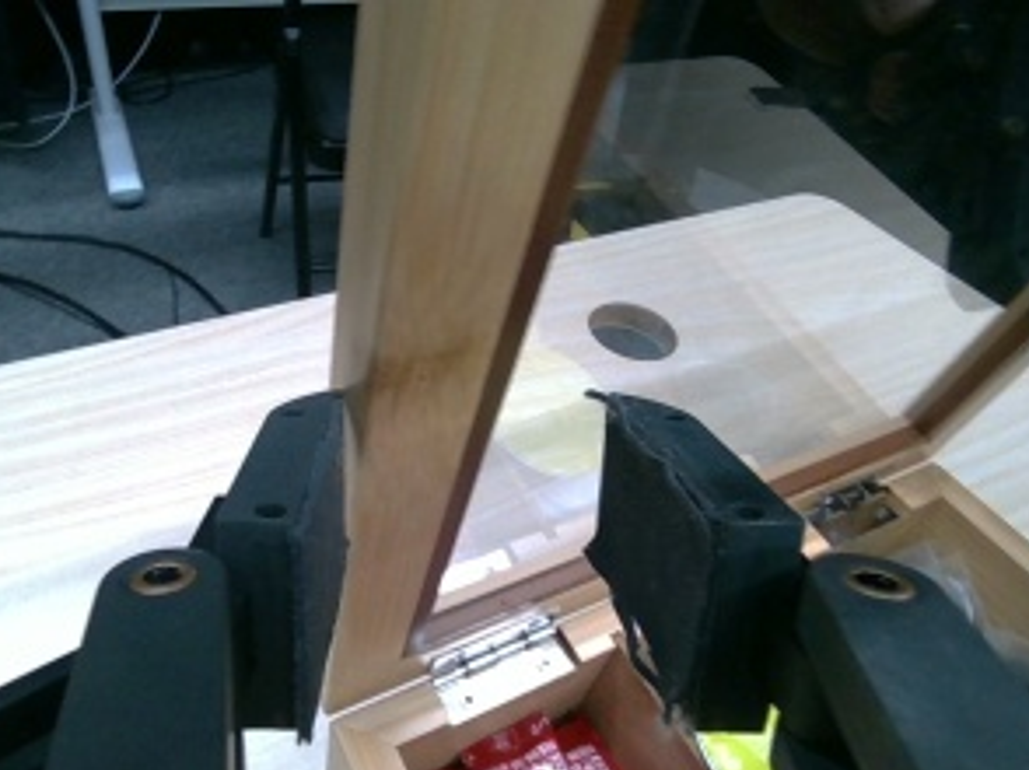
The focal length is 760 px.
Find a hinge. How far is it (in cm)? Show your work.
Position in the image: (512, 659)
Edge pixels: (440, 694), (558, 640)
Size in pixels = sqrt((558 - 440)^2 + (694 - 640)^2) = 130 px
Actual size ≈ 3.6 cm
Distance = focal length * actual size / size in pixels = 760 * 3.6 / 130 = 21.0 cm
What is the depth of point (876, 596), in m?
0.067
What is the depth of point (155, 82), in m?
1.952
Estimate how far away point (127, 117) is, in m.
1.812
